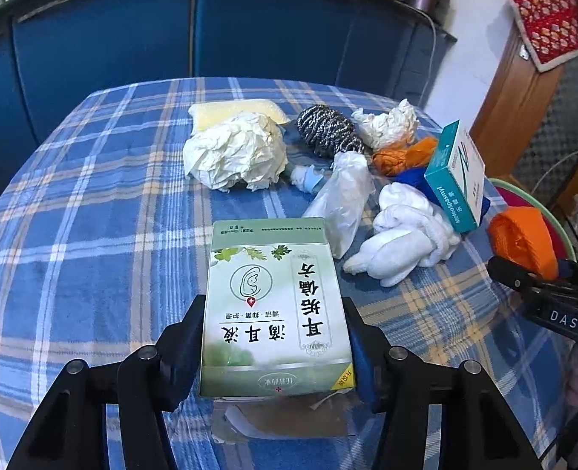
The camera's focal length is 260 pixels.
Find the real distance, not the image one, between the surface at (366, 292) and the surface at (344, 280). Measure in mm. 15 mm.
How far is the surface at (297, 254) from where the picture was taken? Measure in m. 0.115 m.
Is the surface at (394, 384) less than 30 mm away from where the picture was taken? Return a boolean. False
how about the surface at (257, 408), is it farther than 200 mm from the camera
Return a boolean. False
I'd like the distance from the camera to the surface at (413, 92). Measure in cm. 103.2 cm.
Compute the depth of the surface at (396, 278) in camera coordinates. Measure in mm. 139 mm.
